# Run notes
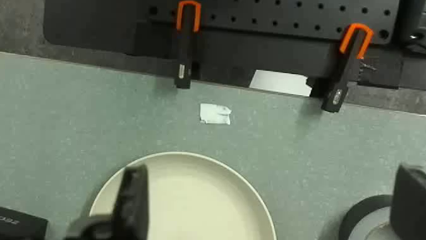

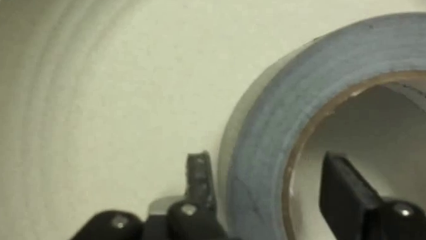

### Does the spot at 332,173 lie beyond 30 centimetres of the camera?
no

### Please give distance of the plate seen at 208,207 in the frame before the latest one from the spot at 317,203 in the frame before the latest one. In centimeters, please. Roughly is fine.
Roughly 14 centimetres in a straight line.

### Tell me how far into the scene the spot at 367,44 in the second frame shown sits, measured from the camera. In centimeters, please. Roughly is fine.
Roughly 15 centimetres from the viewpoint.

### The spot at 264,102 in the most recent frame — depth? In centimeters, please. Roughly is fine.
About 15 centimetres from the camera.

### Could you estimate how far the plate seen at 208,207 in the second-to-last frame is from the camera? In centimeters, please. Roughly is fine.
I'd say 63 centimetres.

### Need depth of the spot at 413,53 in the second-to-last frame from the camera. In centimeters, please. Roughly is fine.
Maybe 58 centimetres.

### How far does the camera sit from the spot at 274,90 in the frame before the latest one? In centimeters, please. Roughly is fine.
I'd estimate 64 centimetres.

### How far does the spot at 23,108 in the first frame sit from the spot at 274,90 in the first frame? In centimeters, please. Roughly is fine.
Straight line: 35 centimetres.

